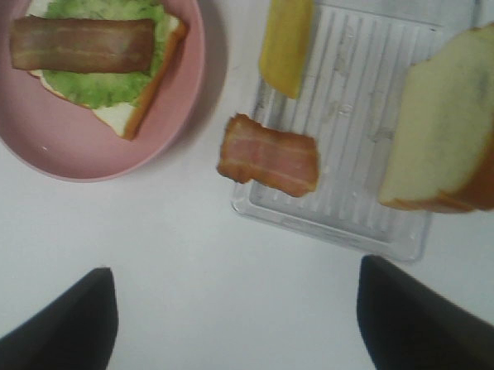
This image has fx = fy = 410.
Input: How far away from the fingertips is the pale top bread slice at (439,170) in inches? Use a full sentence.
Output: The pale top bread slice at (439,170) sits 6.2 inches from the gripper's fingertips.
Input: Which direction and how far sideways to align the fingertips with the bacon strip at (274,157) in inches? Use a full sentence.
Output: The left/right displacement of the bacon strip at (274,157) relative to the tool tip is 1.6 inches to the right.
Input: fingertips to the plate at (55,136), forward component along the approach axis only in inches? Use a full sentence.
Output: The plate at (55,136) lies ahead of the gripper tips, along the gripper axis, by 10.4 inches.
